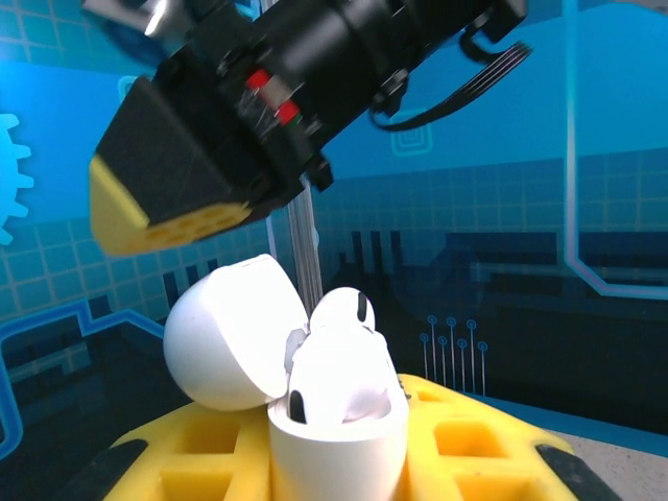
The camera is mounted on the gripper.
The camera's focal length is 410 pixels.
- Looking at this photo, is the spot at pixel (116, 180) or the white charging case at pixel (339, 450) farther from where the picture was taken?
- the spot at pixel (116, 180)
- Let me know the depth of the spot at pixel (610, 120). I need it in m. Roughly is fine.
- 0.54m
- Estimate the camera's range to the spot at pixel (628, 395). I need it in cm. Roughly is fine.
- 60cm
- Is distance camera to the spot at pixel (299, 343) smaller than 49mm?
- no
